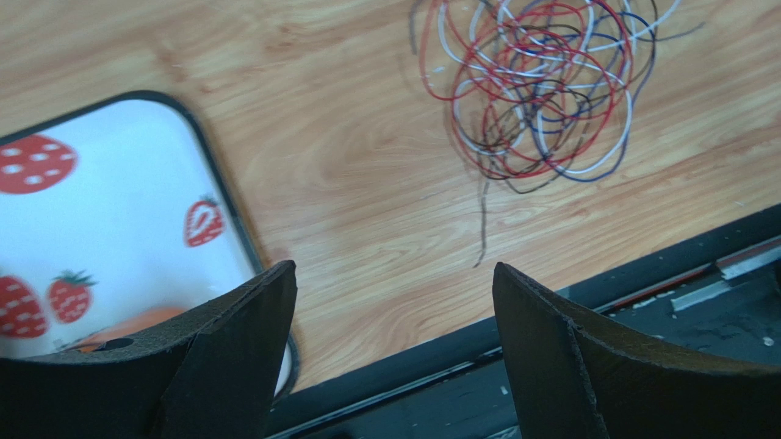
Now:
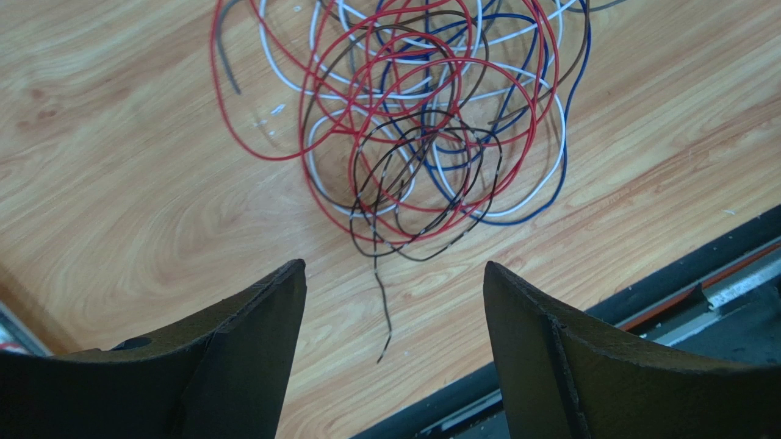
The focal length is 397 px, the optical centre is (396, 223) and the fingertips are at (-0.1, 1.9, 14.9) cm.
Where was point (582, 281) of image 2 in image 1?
[629, 237]
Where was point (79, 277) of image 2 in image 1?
[268, 162]
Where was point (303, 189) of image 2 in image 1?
[443, 127]
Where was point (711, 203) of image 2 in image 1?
[726, 194]
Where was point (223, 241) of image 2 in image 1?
[378, 155]
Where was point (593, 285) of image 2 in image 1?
[637, 242]
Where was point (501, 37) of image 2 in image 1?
[595, 47]
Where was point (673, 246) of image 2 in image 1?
[697, 222]
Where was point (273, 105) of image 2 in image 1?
[435, 66]
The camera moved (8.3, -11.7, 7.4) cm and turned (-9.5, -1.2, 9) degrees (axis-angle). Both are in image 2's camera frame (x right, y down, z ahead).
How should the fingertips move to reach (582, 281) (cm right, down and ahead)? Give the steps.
In image 1: (629, 237)
Lens distortion: small
Without the rotation = (629, 237) rotated by (9.5, 1.2, -9) degrees = (638, 132)
Parallax in y = 132 - 281 = -149 px
Pixels from centre = 132 - 223 = -91 px
Depth = (focal length * move down - pixels from centre * move ahead) / parallax = (397 * (-11.7) - (-91) * 7.4) / (-149) = (-4644.9 - (-673.4)) / (-149) = -3971.5 / (-149) = 26.7 cm
Right of the camera = (x - centre x) * depth / focal length = (582 - 396) * 26.7 / 397 = 12.5 cm
Down from the camera = (y - centre y) * depth / focal length = (281 - 223) * 26.7 / 397 = 3.9 cm
From the fingertips = (right, down, depth) - fingertips = (12.5, 3.9, 26.7) - (-0.1, 1.9, 14.9) = (12.6, 2.0, 11.8) cm
Between the fingers? no
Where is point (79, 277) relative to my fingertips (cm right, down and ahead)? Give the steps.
In image 1: (268, 162)
Lens distortion: small
Without the rotation = (268, 162) rotated by (9.5, 1.2, -9) degrees = (259, 114)
Parallax in x = 259 - 79 = 180 px
Pixels from centre = 259 - 396 = -137 px
Depth = (focal length * move right - pixels from centre * move ahead) / parallax = (397 * 8.3 - (-137) * 7.4) / 180 = (3295.1 - (-1013.8)) / 180 = 4308.9 / 180 = 23.9 cm
Right of the camera: about -19.3 cm
Down from the camera: about 3.3 cm
From the fingertips = (right, down, depth) - fingertips = (-19.3, 3.3, 23.9) - (-0.1, 1.9, 14.9) = (-19.2, 1.4, 9.0) cm
Between the fingers? no
